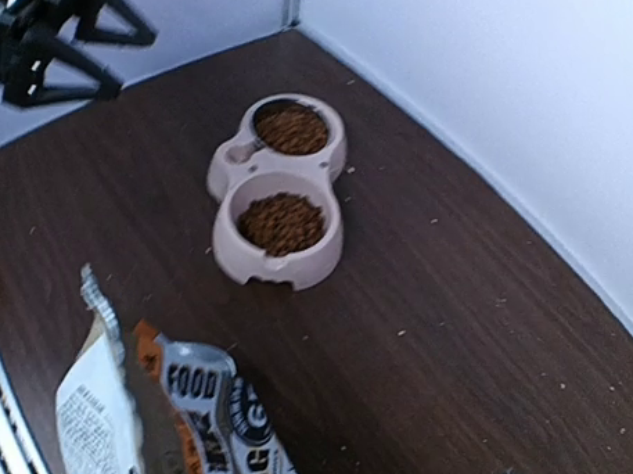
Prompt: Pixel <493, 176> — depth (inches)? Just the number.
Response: 27.8

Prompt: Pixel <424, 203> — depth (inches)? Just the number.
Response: 25.8

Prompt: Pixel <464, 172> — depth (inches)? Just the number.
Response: 27.7

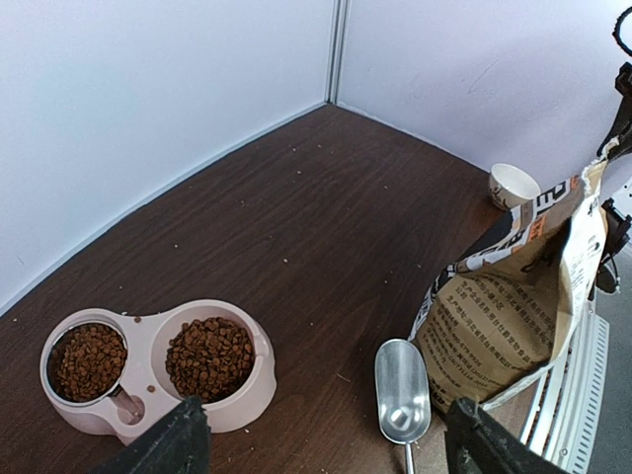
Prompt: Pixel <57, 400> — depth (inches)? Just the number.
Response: 10.2

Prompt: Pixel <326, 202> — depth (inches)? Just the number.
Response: 23.2

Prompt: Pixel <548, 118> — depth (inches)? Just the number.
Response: 23.9

